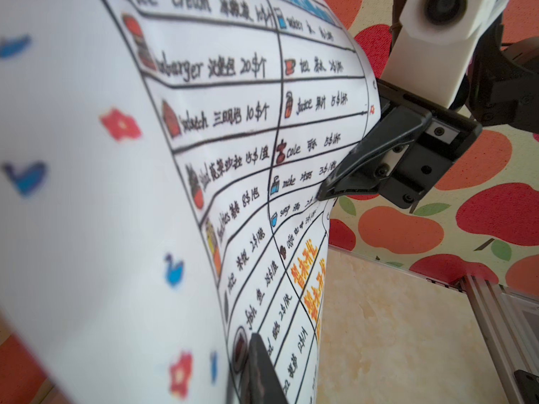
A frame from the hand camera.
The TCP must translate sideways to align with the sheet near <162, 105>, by 0.018 m to the left.
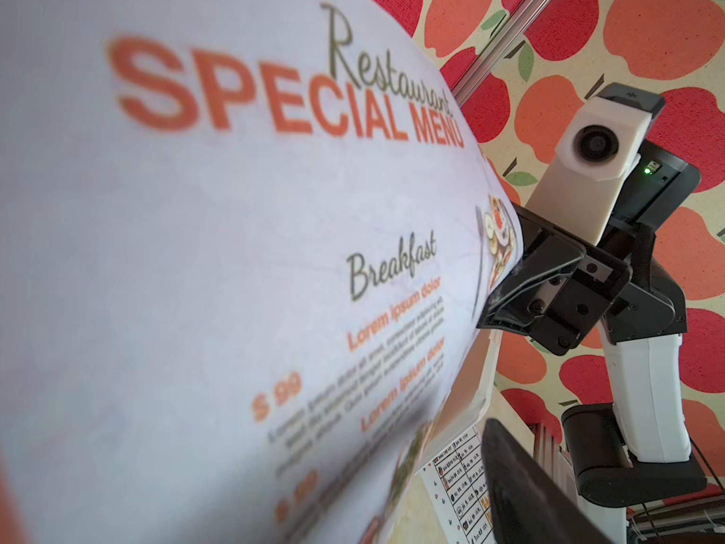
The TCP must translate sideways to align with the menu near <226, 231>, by 0.021 m to the left.
